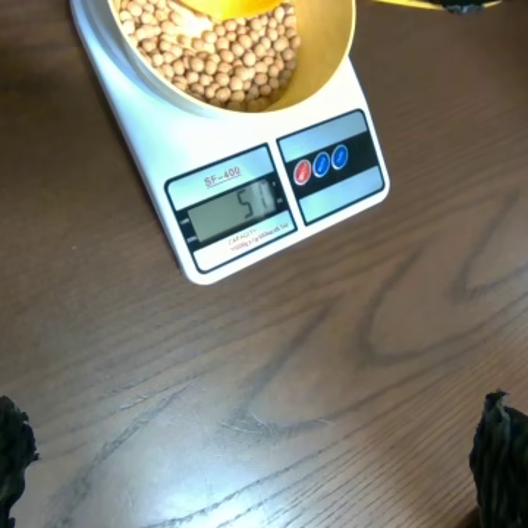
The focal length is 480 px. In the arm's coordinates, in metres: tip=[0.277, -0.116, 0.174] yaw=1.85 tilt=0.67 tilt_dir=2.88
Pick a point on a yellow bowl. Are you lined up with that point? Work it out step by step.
Yellow bowl: pixel (319, 66)
Spot straight below the gripper: (130, 355)
Offset right in the image ≈ 0.084 m
Offset up in the image ≈ 0.155 m
Image right, in the arm's axes = (cos(yaw), sin(yaw)) = (cos(1.85), sin(1.85)) = (-0.276, 0.961)
Image up, in the arm's axes = (-sin(yaw), cos(yaw)) = (-0.961, -0.276)
Move = offset right × image right + offset up × image up = 0.084 × (-0.276, 0.961) + 0.155 × (-0.961, -0.276) = (-0.172, 0.038) m
New position = tip + move = (0.277, -0.116) + (-0.172, 0.038) = (0.105, -0.078) m
Length of the move = √((-0.172)² + 0.038²) = 0.176 m
Lined up (within 0.02 m)? 0.176 ≥ 0.02, so no
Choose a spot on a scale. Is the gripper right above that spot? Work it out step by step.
Scale: pixel (257, 181)
Spot straight below the gripper: (130, 355)
Offset right in the image ≈ 0.065 m
Offset up in the image ≈ 0.100 m
Image right, in the arm's axes = (cos(yaw), sin(yaw)) = (cos(1.85), sin(1.85)) = (-0.276, 0.961)
Image up, in the arm's axes = (-sin(yaw), cos(yaw)) = (-0.961, -0.276)
Move = offset right × image right + offset up × image up = 0.065 × (-0.276, 0.961) + 0.100 × (-0.961, -0.276) = (-0.114, 0.035) m
New position = tip + move = (0.277, -0.116) + (-0.114, 0.035) = (0.163, -0.081) m
Length of the move = √((-0.114)² + 0.035²) = 0.119 m
Lined up (within 0.02 m)? 0.119 ≥ 0.02, so no
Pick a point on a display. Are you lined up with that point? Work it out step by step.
Display: pixel (244, 206)
Spot straight below the gripper: (130, 355)
Offset right in the image ≈ 0.058 m
Offset up in the image ≈ 0.085 m
Image right, in the arm's axes = (cos(yaw), sin(yaw)) = (cos(1.85), sin(1.85)) = (-0.276, 0.961)
Image up, in the arm's axes = (-sin(yaw), cos(yaw)) = (-0.961, -0.276)
Move = offset right × image right + offset up × image up = 0.058 × (-0.276, 0.961) + 0.085 × (-0.961, -0.276) = (-0.098, 0.032) m
New position = tip + move = (0.277, -0.116) + (-0.098, 0.032) = (0.179, -0.084) m
Length of the move = √((-0.098)² + 0.032²) = 0.103 m
Lined up (within 0.02 m)? 0.103 ≥ 0.02, so no
